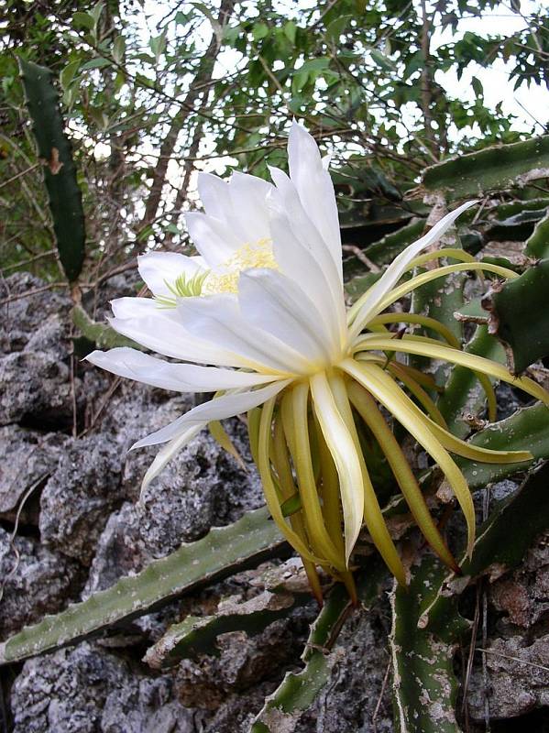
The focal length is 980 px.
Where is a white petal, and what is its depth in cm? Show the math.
Pixel: (172, 373)
Edges: (86, 358), (271, 380)
Apparent size = sqrt((271 - 86)^2 + (380 - 358)^2) = 186 px
Actual size: about 12.5 cm
Distance = focal length * actual size / apparent size = 980 * 12.5 / 186 = 65.9 cm
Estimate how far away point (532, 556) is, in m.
0.727
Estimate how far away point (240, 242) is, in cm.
74.4
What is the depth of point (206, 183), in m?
0.743
